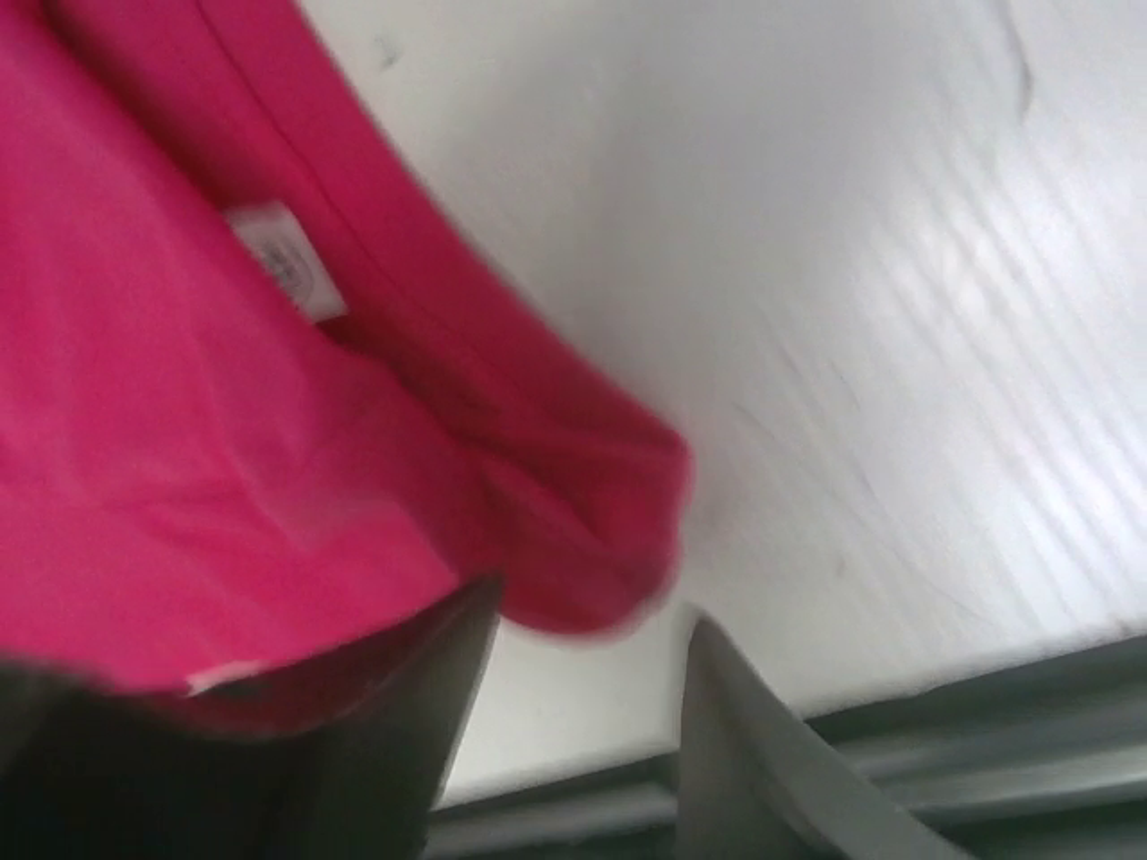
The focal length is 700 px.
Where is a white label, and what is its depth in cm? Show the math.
Location: (276, 240)
Edge pixels: (269, 275), (309, 243)
Apparent size = √((309 - 269)² + (275 - 243)²) = 51 px
Real size ≈ 1.0 cm
Distance = focal length · real size / apparent size = 700 · 1.0 / 51 = 13.7 cm
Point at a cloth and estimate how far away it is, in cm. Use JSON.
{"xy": [244, 470], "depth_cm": 14.8}
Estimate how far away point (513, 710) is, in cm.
23.9
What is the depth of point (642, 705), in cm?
22.7
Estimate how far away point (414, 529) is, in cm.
15.0
